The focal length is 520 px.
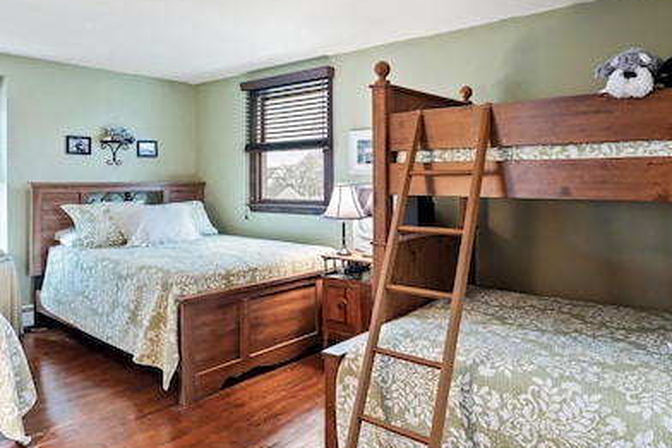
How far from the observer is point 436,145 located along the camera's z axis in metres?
2.33

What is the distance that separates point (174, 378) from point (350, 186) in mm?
1712

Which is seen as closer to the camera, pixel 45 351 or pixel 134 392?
pixel 134 392

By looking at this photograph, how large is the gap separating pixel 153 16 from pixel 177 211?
1.84 metres

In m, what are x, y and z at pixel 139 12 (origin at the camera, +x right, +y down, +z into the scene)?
(-1.23, -1.32, 3.17)

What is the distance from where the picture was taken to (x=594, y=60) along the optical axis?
302 centimetres

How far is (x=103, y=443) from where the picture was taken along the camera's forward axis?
102 inches

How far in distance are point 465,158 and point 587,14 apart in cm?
154

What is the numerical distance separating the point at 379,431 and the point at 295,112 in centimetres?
304

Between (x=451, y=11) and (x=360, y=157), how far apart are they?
51.8 inches

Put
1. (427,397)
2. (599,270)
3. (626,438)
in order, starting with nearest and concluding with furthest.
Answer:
(626,438) → (427,397) → (599,270)

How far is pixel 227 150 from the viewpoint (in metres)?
5.19

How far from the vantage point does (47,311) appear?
4336mm

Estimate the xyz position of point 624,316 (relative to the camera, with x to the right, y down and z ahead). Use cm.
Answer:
(142, 45, 260)

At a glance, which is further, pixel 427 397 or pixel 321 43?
pixel 321 43

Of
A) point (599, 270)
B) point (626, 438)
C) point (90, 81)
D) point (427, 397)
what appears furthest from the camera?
point (90, 81)

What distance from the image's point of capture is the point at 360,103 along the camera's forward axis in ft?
13.5

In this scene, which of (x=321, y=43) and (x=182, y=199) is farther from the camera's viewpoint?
(x=182, y=199)

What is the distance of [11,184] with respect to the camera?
167 inches

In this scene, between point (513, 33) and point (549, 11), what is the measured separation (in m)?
0.24

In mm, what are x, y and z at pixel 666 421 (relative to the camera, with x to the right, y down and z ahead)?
(1007, 599, 1625)

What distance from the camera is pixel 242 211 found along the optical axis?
16.7 feet

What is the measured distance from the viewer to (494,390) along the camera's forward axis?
194 centimetres
